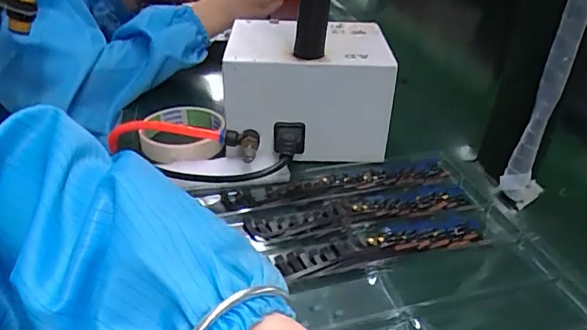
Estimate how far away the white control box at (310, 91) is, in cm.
48.7
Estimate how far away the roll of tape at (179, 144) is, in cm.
49.0
